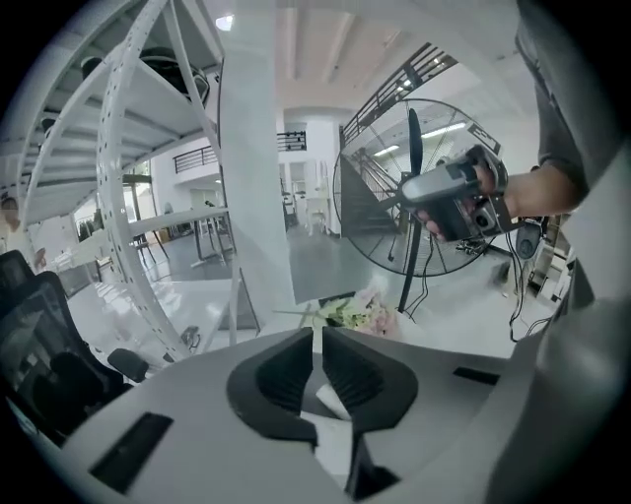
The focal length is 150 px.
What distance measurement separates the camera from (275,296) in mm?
733

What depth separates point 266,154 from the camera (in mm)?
511

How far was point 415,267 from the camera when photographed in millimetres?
646

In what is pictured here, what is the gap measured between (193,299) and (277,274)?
461 millimetres

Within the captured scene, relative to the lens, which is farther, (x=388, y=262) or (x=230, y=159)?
(x=388, y=262)

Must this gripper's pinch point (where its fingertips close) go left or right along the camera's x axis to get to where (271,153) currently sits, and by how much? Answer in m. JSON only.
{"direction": "left", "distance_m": 0.179}

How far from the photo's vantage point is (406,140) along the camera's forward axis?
0.460 metres

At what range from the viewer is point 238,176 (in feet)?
1.706

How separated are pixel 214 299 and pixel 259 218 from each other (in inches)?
17.97

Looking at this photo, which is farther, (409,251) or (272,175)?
(409,251)

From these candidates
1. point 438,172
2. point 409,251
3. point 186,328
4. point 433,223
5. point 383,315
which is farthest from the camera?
point 409,251

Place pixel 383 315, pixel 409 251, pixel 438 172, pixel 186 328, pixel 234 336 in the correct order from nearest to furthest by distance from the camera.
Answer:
1. pixel 438 172
2. pixel 383 315
3. pixel 186 328
4. pixel 234 336
5. pixel 409 251

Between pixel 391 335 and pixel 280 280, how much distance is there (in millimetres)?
543

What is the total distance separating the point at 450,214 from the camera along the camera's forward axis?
0.153m

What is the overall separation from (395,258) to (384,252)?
0.230 feet

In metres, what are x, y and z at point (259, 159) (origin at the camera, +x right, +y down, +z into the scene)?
(-0.217, -0.365, 0.514)

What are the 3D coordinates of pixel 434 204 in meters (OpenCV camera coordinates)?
(0.138, -0.055, 0.141)

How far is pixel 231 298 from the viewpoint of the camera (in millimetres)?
624

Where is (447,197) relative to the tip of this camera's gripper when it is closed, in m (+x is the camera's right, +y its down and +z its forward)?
(0.145, -0.117, 0.023)

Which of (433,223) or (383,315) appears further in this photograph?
(383,315)

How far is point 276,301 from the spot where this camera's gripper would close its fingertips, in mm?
699

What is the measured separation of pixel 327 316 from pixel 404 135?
72.3 cm

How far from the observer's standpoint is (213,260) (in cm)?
209.9

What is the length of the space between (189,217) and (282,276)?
46.0 centimetres

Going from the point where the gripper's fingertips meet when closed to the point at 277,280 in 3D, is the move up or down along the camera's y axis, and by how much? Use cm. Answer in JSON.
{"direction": "down", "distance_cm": 8.4}

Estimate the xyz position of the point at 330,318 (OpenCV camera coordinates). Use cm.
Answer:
(3.6, 14.9, 31.5)

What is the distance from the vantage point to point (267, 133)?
0.482 meters
